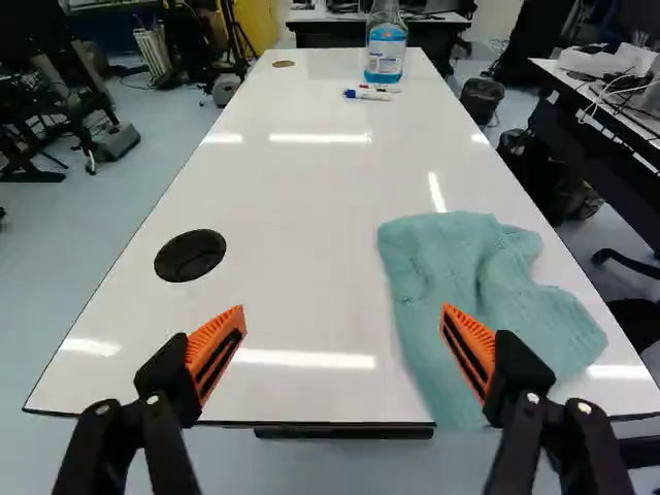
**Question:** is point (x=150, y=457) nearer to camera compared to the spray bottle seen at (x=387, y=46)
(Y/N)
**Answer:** Y

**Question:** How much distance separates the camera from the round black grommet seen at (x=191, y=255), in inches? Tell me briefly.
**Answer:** About 12.9 in from the camera.

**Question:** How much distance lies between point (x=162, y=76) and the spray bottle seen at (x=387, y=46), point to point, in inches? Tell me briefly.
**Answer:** Best guess: 135.1 in.

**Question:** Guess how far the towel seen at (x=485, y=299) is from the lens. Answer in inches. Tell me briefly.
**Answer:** About 10.3 in.

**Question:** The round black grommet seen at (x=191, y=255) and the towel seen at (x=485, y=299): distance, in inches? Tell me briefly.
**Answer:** About 14.2 in.

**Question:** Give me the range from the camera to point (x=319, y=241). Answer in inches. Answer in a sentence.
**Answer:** The camera is 13.4 in from point (x=319, y=241).

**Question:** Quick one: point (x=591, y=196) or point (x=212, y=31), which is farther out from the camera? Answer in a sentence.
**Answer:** I'd go with point (x=212, y=31).

